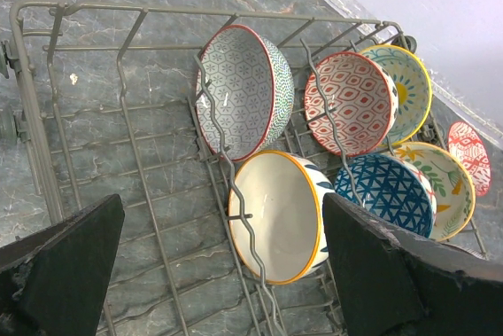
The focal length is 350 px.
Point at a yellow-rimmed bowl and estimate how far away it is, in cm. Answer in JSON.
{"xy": [404, 67], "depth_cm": 41.3}
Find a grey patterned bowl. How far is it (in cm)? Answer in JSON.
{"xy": [249, 73], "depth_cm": 32.2}
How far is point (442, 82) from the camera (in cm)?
61.7
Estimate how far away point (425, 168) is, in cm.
41.5
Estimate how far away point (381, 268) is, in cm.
8.5
